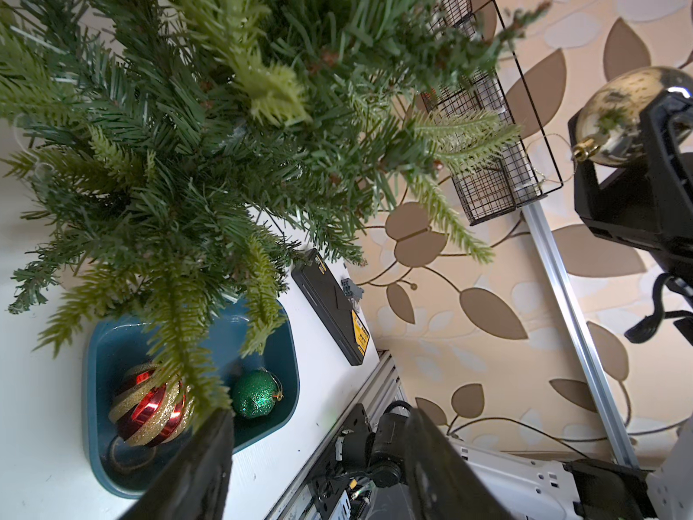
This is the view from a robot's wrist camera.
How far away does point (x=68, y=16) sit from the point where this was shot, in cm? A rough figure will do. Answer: 13 cm
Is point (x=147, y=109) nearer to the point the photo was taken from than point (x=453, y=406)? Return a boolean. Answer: true
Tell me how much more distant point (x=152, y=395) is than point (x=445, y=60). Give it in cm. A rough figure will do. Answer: 15 cm
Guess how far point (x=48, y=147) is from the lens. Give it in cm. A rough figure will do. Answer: 14 cm
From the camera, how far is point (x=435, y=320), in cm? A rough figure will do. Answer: 74 cm
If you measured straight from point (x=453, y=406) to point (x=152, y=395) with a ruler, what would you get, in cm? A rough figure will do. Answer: 72 cm
